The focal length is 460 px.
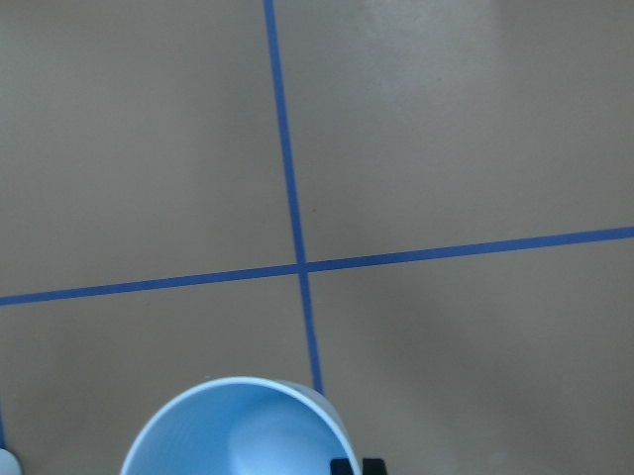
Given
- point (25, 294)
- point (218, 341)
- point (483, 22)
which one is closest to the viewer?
point (483, 22)

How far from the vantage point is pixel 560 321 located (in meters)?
0.425

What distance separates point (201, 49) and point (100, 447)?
0.451 meters

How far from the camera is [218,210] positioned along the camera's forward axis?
0.475 m

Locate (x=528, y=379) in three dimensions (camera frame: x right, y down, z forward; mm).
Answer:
(200, 137, 433)

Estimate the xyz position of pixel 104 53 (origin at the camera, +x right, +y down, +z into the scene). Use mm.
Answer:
(-226, -194, 486)

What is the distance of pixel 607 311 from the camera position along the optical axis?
16.46 inches

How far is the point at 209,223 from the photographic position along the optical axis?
477mm

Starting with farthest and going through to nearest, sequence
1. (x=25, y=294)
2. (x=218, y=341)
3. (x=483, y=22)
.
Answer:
(x=25, y=294), (x=218, y=341), (x=483, y=22)

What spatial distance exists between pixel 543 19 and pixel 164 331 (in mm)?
481

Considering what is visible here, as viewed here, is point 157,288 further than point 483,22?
Yes

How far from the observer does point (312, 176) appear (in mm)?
456

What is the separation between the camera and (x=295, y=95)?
17.87 inches

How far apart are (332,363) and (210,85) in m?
0.310

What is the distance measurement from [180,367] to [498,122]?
40.7cm

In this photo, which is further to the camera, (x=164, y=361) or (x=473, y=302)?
(x=164, y=361)

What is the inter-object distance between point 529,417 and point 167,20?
53.4cm

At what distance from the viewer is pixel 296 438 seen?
235 mm

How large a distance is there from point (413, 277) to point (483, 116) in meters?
0.165

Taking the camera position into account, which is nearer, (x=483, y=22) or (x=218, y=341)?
(x=483, y=22)

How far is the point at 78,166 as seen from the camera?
499mm

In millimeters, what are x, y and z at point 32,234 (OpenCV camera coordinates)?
(-321, -2, 513)

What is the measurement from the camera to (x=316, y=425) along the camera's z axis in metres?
0.237
